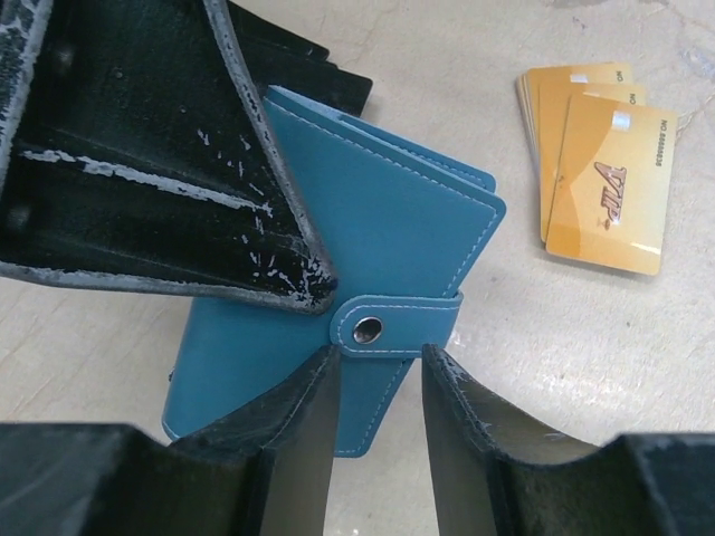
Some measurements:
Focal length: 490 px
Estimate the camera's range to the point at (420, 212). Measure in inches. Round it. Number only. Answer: 5
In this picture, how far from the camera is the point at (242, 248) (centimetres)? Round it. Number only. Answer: 12
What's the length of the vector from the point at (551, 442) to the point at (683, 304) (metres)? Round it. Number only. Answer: 0.20
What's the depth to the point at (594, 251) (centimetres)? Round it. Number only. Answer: 22
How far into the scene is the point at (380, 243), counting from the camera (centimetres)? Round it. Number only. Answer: 14
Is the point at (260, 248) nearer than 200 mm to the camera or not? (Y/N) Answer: Y
